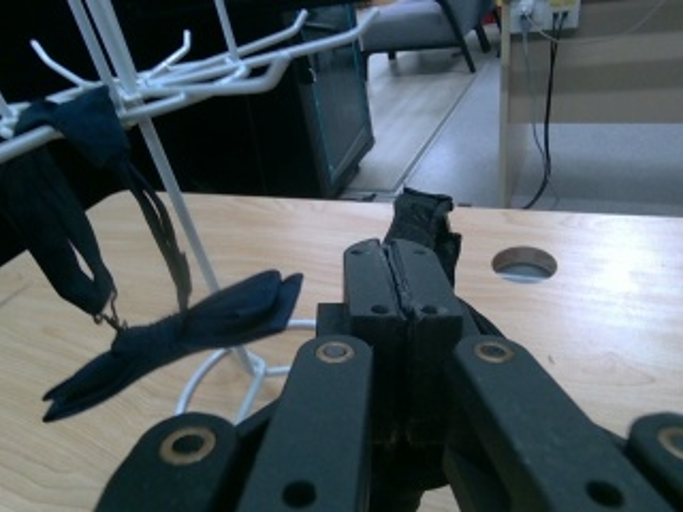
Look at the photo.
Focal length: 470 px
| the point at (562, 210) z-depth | 1.52 metres |
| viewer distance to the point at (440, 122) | 2.35 metres |
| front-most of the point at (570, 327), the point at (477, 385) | the point at (477, 385) |
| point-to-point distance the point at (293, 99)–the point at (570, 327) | 1.30 metres |
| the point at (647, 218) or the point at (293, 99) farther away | the point at (293, 99) |
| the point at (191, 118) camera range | 1.43 metres |
